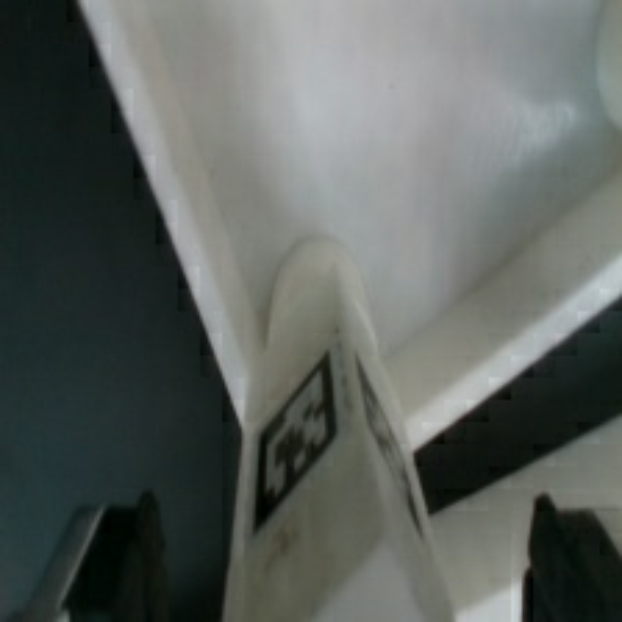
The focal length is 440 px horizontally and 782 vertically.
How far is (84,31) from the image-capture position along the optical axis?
0.429 feet

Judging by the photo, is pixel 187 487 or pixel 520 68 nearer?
pixel 520 68

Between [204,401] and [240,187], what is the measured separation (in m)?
0.047

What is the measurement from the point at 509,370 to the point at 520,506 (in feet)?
0.161

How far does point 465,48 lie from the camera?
0.138 metres

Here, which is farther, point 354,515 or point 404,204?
point 404,204

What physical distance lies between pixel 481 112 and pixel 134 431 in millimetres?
136

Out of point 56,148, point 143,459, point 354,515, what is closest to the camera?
point 354,515

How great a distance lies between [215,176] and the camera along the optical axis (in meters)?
0.141

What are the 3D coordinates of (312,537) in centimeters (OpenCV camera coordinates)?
(-0.1, 2.1, 7.2)

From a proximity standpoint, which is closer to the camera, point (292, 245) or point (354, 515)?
point (354, 515)

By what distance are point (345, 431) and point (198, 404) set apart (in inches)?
3.63

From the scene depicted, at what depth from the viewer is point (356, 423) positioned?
0.263 feet

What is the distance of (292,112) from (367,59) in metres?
0.025

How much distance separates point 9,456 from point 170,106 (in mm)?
99

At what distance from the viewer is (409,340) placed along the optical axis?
15.8 cm

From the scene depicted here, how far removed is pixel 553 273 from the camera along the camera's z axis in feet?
0.470

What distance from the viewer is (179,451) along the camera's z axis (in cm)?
16.3

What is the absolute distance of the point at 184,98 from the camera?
0.445 ft

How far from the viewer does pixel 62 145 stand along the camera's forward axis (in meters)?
0.137

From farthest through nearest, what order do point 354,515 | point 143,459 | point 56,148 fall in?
point 143,459, point 56,148, point 354,515

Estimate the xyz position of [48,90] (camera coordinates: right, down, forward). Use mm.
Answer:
(-81, -37, 134)

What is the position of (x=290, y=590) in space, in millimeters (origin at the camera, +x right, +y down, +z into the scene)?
(-4, 25, 69)
